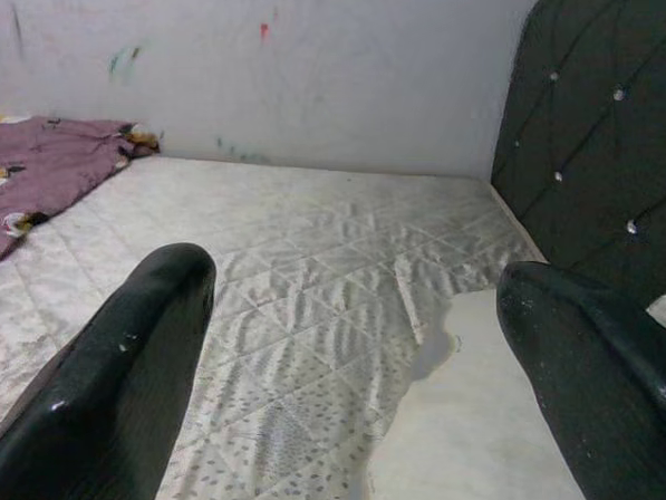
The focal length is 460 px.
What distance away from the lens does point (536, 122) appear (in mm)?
1050

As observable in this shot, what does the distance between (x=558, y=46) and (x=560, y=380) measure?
42.63 inches

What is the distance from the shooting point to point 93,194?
1138 millimetres

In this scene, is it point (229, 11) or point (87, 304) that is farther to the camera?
point (229, 11)

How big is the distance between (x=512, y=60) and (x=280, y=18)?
0.638 metres

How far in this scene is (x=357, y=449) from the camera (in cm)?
54.5

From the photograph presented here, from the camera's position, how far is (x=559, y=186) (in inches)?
36.26

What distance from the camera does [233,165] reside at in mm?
1381

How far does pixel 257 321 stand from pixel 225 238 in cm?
29.8

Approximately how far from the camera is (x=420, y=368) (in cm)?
51.1

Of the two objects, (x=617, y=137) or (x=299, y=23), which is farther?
(x=299, y=23)

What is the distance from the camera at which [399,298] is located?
82.0 cm

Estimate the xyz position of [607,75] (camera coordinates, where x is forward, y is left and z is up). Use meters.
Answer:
(0.778, -0.471, 0.300)

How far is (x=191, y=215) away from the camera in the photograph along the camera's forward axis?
1.062 meters

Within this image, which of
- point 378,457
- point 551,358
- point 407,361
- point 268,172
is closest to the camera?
point 551,358

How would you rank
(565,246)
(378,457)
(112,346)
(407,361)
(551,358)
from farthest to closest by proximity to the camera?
(565,246) → (407,361) → (378,457) → (551,358) → (112,346)

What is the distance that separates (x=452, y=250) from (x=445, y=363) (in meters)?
0.526

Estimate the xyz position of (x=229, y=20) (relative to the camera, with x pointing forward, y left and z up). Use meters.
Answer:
(1.246, 0.287, 0.634)

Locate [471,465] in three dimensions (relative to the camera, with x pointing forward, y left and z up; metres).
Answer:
(0.351, -0.106, -0.165)

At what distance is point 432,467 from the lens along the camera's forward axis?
0.363 metres

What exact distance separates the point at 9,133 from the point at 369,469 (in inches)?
56.96

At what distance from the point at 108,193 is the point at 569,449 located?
1.244 m

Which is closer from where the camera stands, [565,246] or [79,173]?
[565,246]
